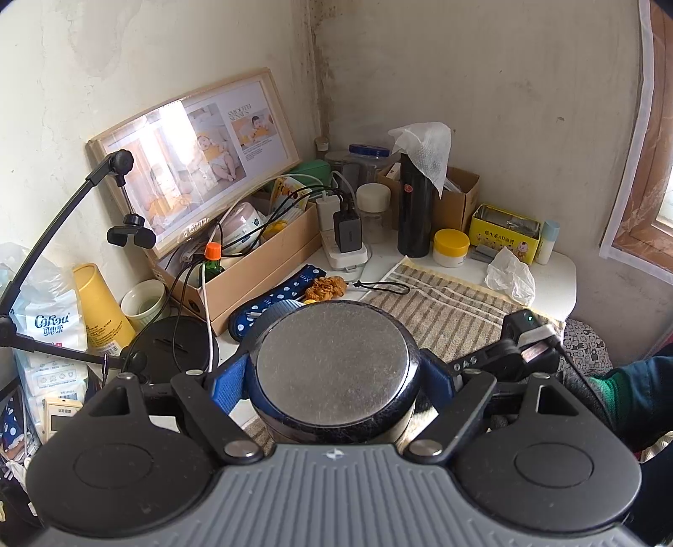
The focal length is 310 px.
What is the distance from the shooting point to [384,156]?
63.0 centimetres

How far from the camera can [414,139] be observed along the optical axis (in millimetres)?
429

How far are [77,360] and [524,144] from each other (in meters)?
0.800

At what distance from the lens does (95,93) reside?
303 mm

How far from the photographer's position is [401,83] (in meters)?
0.565

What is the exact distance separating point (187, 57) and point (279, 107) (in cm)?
22.9

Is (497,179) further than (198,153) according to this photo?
Yes

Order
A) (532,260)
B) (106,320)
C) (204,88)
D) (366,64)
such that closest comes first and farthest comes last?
(106,320), (204,88), (532,260), (366,64)

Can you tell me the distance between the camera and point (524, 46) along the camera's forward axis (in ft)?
1.211

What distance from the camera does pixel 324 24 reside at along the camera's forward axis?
557mm

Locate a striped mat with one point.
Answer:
[442, 303]

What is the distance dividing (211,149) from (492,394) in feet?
1.818

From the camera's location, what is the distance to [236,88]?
492 millimetres

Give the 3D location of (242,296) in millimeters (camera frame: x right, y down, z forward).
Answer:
(-141, 26, 476)

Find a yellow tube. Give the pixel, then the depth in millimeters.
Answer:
(98, 303), 355 millimeters

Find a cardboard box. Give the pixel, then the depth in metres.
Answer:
[252,261], 0.463 metres

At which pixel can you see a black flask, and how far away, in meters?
(414,210), 0.516 meters

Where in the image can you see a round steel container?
[332,353]

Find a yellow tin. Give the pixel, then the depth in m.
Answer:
[504, 232], 0.521 m

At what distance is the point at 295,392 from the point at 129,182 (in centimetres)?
46.1

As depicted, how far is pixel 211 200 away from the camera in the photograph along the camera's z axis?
51.2 cm

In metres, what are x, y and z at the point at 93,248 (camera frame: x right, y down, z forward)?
(-0.390, -0.051, 0.399)

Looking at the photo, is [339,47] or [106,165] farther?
[339,47]
